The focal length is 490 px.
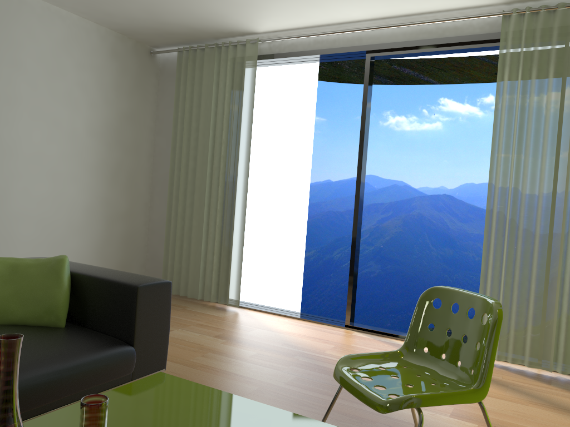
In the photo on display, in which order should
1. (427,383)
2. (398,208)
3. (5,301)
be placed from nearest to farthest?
1. (427,383)
2. (5,301)
3. (398,208)

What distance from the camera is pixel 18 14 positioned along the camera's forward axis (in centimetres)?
404

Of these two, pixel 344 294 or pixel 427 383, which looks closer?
pixel 427 383

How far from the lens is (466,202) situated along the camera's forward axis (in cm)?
975

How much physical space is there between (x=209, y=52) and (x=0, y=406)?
4.42 meters

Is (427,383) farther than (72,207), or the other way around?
(72,207)

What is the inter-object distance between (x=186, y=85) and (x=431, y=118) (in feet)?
20.9

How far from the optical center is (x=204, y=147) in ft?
16.3

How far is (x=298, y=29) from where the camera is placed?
446 centimetres

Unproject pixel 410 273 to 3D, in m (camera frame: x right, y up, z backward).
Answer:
(2.59, -1.24, -10.17)

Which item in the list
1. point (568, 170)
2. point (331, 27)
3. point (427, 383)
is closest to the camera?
point (427, 383)

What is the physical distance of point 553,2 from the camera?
3525mm

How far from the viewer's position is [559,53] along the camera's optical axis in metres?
3.44

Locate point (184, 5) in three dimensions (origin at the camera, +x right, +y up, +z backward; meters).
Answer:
(-0.83, 1.73, -4.09)

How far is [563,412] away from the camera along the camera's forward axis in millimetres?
2784

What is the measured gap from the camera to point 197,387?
1866mm

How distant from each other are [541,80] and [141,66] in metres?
3.81

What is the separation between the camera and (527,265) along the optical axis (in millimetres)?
3538

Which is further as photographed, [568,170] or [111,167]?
[111,167]

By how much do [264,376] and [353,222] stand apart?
1.78 metres

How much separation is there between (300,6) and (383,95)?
6744 millimetres

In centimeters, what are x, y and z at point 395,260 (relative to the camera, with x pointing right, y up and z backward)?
(230, -98, -1029)

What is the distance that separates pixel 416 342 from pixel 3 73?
12.4 ft
